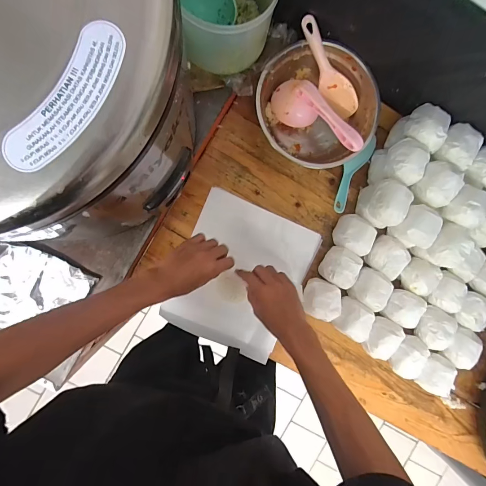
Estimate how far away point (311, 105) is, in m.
0.586
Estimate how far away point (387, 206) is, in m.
0.599
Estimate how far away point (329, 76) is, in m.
0.593
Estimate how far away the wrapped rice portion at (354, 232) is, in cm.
65.8
